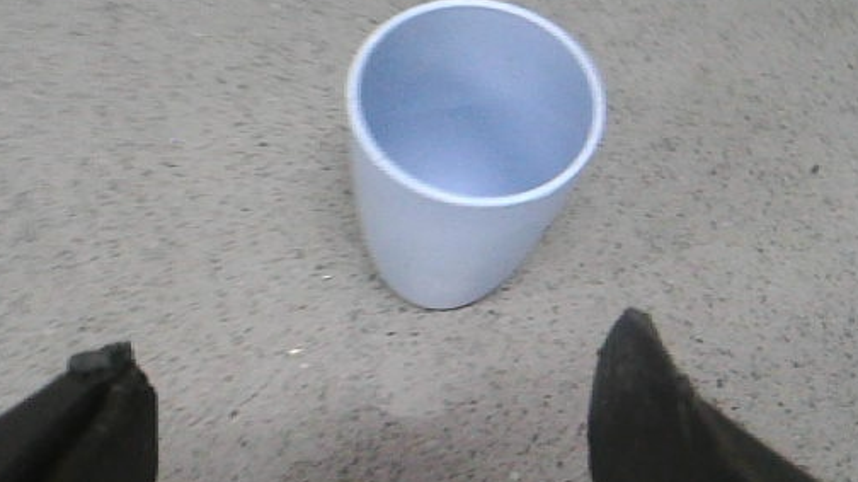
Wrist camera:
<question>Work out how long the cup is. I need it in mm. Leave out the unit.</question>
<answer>107</answer>
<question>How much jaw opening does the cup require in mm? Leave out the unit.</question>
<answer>74</answer>
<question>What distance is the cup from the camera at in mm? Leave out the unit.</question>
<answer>301</answer>
